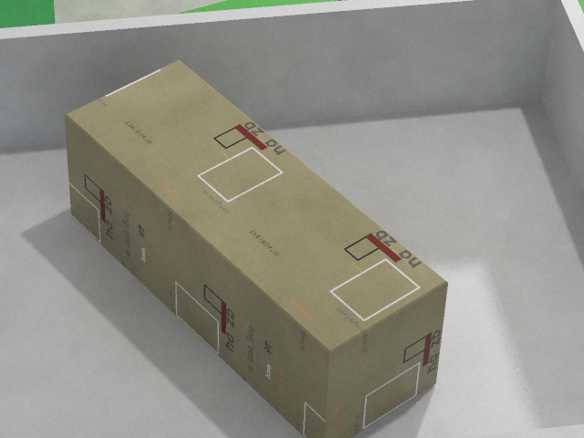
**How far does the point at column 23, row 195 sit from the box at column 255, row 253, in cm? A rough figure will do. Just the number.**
17

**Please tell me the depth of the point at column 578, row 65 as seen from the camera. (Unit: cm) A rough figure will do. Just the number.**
97

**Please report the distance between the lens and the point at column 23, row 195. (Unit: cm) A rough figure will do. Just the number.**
98

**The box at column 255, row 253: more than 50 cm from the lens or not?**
Yes.

